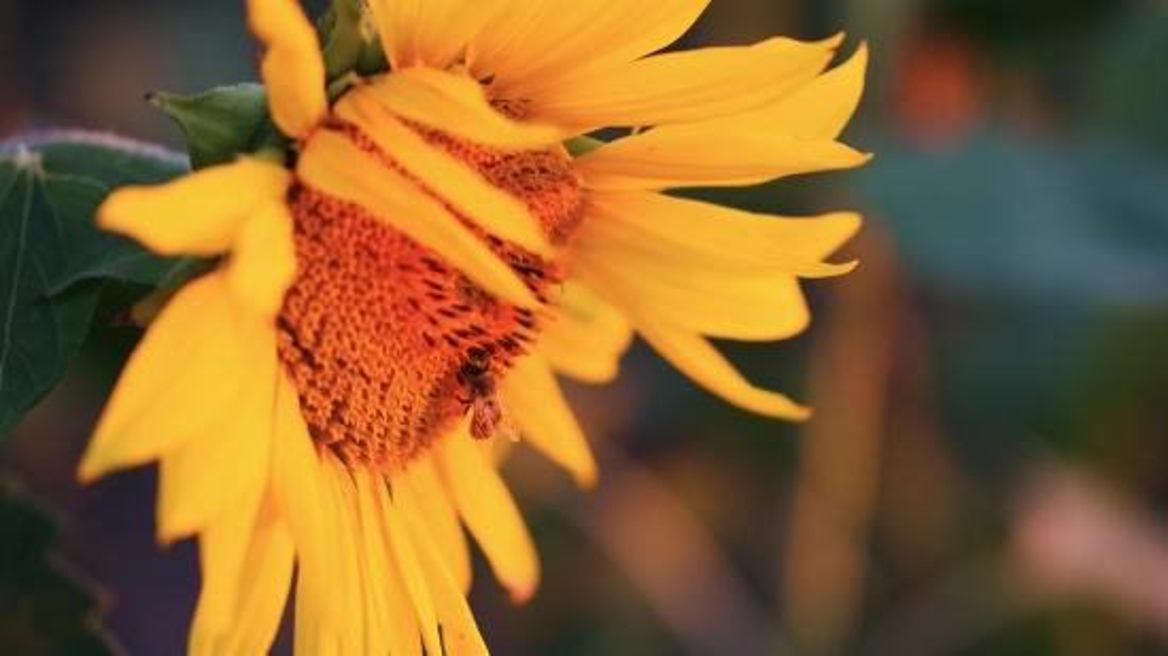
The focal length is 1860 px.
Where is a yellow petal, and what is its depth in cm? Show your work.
Location: (674, 88)
Edges: (527, 109), (829, 60)
Size in pixels = sqrt((829 - 527)**2 + (109 - 60)**2) = 306 px
True size ~ 4.5 cm
Distance from the camera = focal length * true size / size in pixels = 1860 * 4.5 / 306 = 27.4 cm
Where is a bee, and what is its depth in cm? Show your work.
Location: (485, 400)
Edges: (468, 351), (493, 438)
Size in pixels = sqrt((493 - 468)**2 + (438 - 351)**2) = 91 px
True size ~ 1.5 cm
Distance from the camera = focal length * true size / size in pixels = 1860 * 1.5 / 91 = 30.7 cm
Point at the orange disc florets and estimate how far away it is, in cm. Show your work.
Location: (410, 308)
Edges: (313, 436), (534, 151)
Size in pixels = sqrt((534 - 313)**2 + (436 - 151)**2) = 361 px
True size ~ 5.4 cm
Distance from the camera = focal length * true size / size in pixels = 1860 * 5.4 / 361 = 27.8 cm
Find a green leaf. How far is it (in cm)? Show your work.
Location: (219, 122)
Edges: (151, 102), (275, 128)
Size in pixels = sqrt((275 - 151)**2 + (128 - 102)**2) = 127 px
True size ~ 1.8 cm
Distance from the camera = focal length * true size / size in pixels = 1860 * 1.8 / 127 = 26.4 cm
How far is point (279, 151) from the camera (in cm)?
25.8
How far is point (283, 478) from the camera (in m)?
0.27
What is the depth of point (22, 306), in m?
0.28
